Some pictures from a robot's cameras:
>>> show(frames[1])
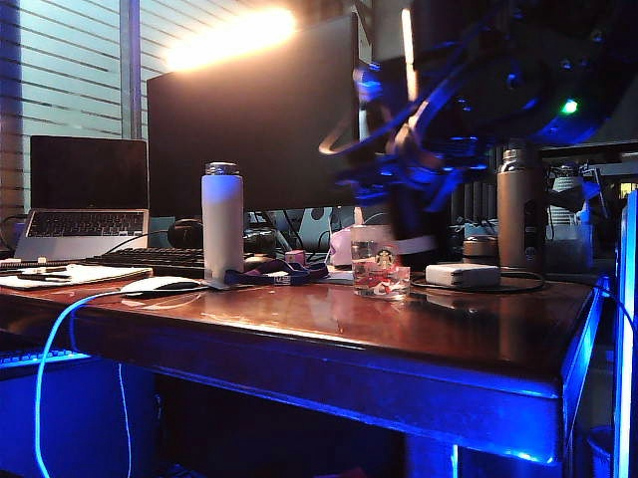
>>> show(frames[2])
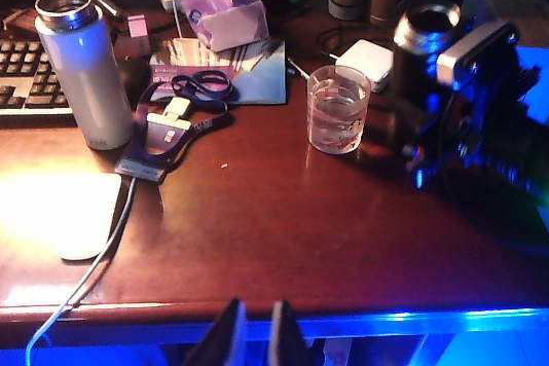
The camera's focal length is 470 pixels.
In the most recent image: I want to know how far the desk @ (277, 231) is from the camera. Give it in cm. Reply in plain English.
It's roughly 53 centimetres from the lens.
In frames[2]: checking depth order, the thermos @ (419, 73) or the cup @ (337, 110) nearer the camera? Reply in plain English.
That would be the thermos.
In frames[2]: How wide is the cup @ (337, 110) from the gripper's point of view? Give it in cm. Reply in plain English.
Around 7 centimetres, I'd say.
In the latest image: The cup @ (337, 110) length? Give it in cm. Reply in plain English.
That's around 12 centimetres.
